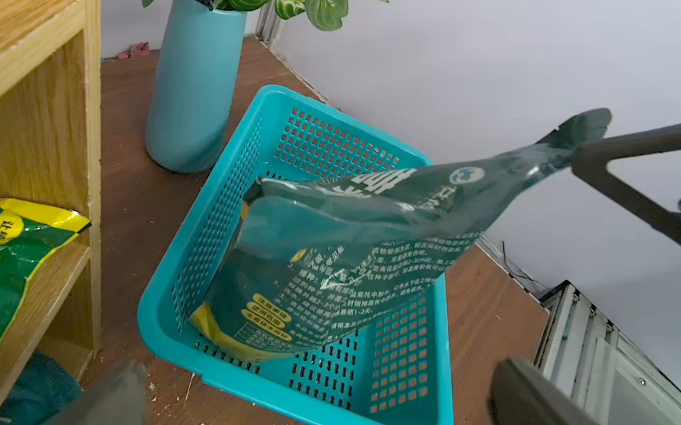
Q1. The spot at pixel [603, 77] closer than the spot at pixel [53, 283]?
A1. No

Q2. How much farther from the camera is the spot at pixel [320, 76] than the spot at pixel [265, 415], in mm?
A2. About 386 millimetres

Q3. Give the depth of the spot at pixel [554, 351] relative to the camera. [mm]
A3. About 602 millimetres

